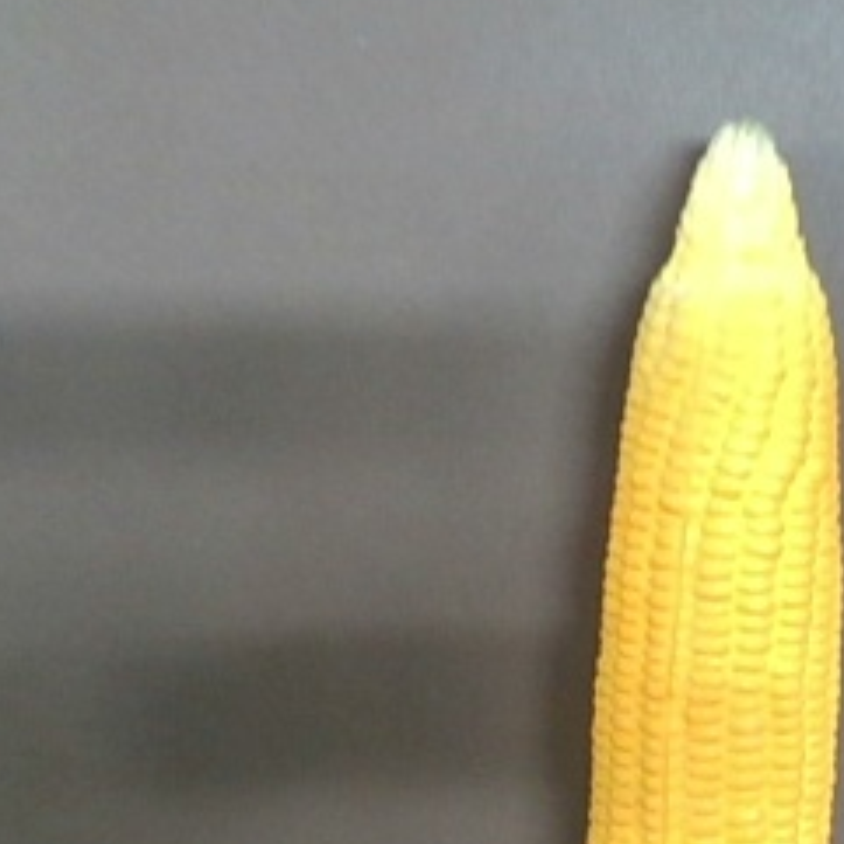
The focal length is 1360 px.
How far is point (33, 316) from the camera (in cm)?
27.9
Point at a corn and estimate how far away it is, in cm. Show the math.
Position in the image: (723, 586)
Opposite edges: (604, 610), (838, 626)
Span in pixels = sqrt((838 - 604)^2 + (626 - 610)^2) = 235 px
Actual span: about 4.2 cm
Distance from the camera = focal length * actual span / span in pixels = 1360 * 4.2 / 235 = 24.3 cm
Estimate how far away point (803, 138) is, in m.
0.270
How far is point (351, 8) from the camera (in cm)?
26.9
